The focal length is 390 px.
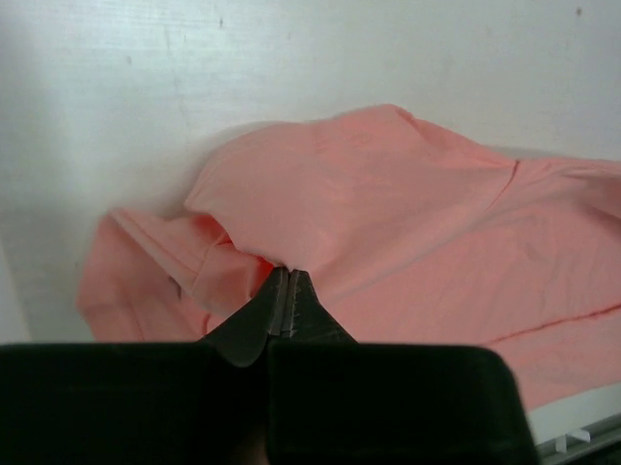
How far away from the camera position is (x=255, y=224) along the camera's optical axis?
231 millimetres

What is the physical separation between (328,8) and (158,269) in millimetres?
200

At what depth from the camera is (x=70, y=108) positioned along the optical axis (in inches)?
8.25

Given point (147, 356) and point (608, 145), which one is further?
point (608, 145)

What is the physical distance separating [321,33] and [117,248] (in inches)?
7.40

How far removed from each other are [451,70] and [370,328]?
0.704 ft

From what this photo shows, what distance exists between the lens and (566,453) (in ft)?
1.708

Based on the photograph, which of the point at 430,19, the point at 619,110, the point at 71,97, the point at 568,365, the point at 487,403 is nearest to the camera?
the point at 487,403

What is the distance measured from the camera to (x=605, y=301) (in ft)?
1.468

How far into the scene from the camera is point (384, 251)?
0.918 feet

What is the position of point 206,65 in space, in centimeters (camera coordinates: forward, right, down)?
(23.1, -6.2, -10.0)

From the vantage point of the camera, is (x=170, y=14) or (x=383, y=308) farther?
(x=383, y=308)

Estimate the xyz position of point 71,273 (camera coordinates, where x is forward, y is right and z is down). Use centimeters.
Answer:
(23.0, -14.4, 2.4)

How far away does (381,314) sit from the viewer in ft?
1.076

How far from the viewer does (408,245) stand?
287 millimetres

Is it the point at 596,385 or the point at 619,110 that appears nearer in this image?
the point at 619,110

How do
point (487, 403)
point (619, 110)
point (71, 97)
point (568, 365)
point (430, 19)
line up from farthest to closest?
point (568, 365) → point (619, 110) → point (430, 19) → point (71, 97) → point (487, 403)

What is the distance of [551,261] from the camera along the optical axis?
1.298 feet

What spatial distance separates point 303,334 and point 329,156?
0.651 ft

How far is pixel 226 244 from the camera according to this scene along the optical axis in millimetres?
229

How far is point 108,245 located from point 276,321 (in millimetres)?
181

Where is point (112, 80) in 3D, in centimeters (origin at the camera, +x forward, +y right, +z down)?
(21.4, -11.0, -8.5)

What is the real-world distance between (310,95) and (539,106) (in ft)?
0.714
